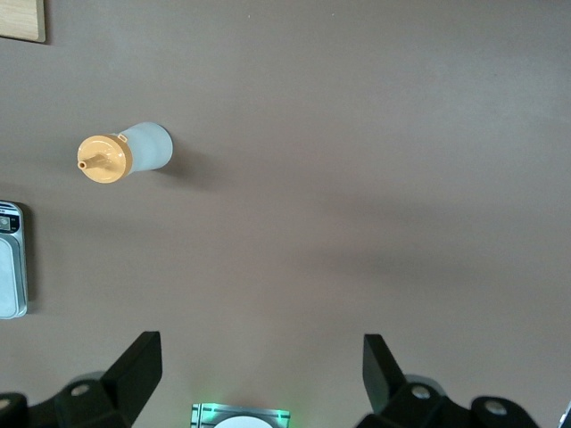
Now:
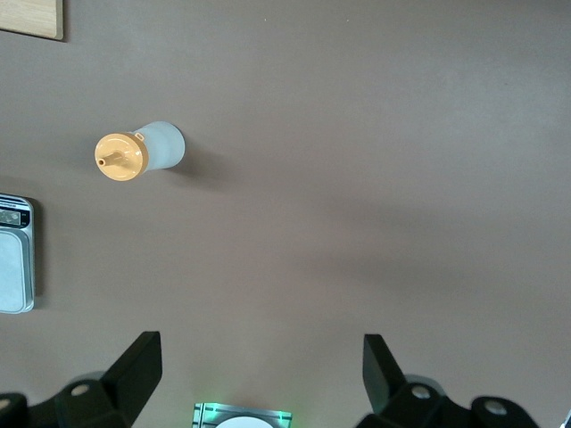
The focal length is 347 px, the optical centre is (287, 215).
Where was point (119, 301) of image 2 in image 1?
[113, 304]
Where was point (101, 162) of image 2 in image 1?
[82, 165]
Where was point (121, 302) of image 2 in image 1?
[115, 305]
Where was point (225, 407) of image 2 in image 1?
[223, 406]
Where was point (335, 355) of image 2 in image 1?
[332, 352]
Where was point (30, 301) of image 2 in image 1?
[23, 306]
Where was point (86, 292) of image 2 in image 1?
[80, 296]
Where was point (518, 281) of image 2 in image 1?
[514, 273]
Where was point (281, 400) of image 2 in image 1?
[279, 399]
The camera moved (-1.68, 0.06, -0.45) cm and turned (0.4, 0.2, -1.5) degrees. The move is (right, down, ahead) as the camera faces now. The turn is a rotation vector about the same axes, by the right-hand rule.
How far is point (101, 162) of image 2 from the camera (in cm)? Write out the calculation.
In image 1: (82, 165)
Lens distortion: small
Without the rotation = (82, 165) rotated by (-0.4, -0.2, 1.5) degrees = (82, 162)
Shift in x = 82 − 101 = -19 px
Pixels from centre = 82 − 287 = -205 px
Depth = (focal length × move right − pixels from centre × move ahead) / shift = (347 × (-1.68) − (-205) × (-0.45)) / (-19) = (-582.96 − 92.25) / (-19) = -675.21 / (-19) = 35.5 cm
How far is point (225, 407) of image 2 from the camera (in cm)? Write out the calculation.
In image 1: (223, 406)
Lens distortion: small
Without the rotation = (223, 406) rotated by (-0.4, -0.2, 1.5) degrees = (216, 408)
Shift in x = 216 − 225 = -9 px, too small to triangulate
Depth ≈ 68.2 cm
